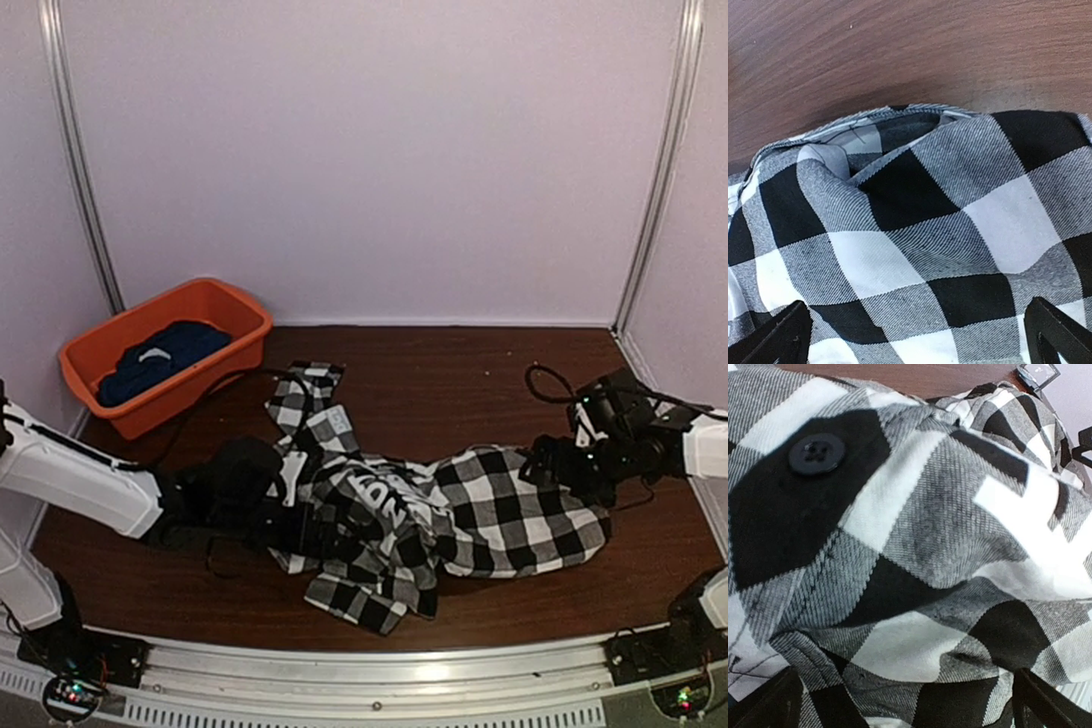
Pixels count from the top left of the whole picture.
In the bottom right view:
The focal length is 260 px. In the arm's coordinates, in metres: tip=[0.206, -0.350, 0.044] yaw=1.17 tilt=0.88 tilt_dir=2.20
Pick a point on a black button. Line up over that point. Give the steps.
Black button: at (816, 453)
Spot straight below the gripper: (868, 672)
Gap right in the image ≈ -0.050 m
Gap up in the image ≈ 0.062 m
Image right, in the arm's axes = (cos(yaw), sin(yaw)) = (cos(1.17), sin(1.17)) = (0.390, 0.921)
Image up, in the arm's axes = (-sin(yaw), cos(yaw)) = (-0.921, 0.390)
Move = gap right · image right + gap up · image up = -0.050 · (0.390, 0.921) + 0.062 · (-0.921, 0.390) = (-0.077, -0.022) m
New position = tip + move = (0.206, -0.350) + (-0.077, -0.022) = (0.129, -0.372) m
Length of the move = √((-0.077)² + (-0.022)²) = 0.080 m
Lined up already (within 0.02 m)? 0.080 ≥ 0.02, so no
